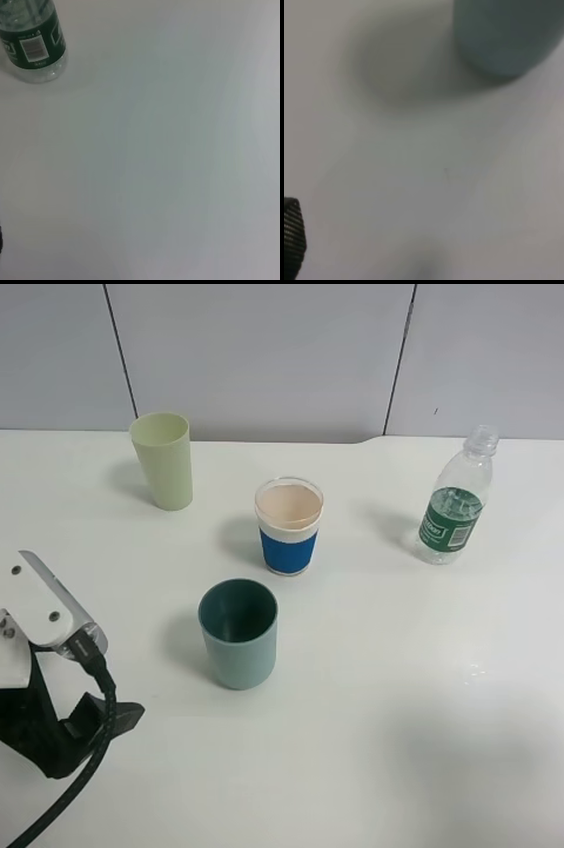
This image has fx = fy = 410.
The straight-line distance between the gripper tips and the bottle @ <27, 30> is 303 millimeters.
